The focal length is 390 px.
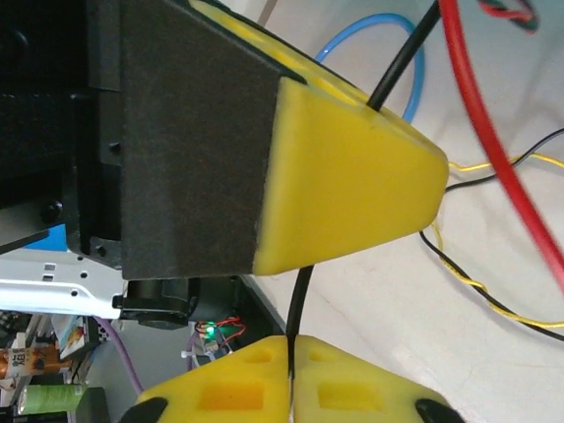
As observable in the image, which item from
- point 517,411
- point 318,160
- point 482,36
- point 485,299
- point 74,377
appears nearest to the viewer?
point 318,160

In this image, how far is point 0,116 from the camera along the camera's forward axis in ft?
0.234

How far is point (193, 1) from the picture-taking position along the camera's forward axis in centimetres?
7.0

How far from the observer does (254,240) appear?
0.226ft

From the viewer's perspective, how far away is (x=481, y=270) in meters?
0.281

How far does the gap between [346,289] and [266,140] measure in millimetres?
325

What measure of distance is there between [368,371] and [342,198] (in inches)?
1.32

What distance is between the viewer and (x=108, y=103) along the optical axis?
0.259 feet

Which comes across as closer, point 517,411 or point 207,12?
point 207,12

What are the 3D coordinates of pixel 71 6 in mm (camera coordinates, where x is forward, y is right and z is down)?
(75, -41, -40)

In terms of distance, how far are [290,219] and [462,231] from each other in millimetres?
273

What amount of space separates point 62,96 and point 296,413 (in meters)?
0.076

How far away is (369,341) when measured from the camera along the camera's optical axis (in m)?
0.336

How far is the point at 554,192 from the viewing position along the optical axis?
259 millimetres

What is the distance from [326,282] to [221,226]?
1.091 ft

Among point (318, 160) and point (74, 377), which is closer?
point (318, 160)

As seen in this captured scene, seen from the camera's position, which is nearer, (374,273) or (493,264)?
(493,264)

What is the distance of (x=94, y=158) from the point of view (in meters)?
0.088

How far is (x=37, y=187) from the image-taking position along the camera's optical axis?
3.54 inches

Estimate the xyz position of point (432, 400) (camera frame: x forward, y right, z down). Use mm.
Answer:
(62, 25, 31)

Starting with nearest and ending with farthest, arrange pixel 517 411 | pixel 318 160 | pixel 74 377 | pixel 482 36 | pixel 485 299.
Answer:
pixel 318 160, pixel 517 411, pixel 485 299, pixel 482 36, pixel 74 377

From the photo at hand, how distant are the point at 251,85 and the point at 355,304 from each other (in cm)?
32.3

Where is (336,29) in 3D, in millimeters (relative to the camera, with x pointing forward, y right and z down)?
(482, 67, -227)
